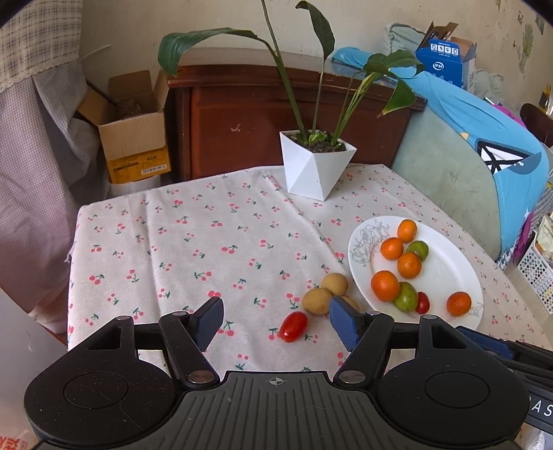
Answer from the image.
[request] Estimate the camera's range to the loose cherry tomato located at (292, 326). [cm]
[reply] 21.0 cm.
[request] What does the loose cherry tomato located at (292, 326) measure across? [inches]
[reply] 0.8 in.
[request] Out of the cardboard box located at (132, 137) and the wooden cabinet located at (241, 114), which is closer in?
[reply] The wooden cabinet.
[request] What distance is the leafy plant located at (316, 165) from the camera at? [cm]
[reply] 32.7 cm.
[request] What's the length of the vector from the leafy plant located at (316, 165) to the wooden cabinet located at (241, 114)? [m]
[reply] 0.127 m.
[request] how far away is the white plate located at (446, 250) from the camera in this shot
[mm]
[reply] 322 mm.
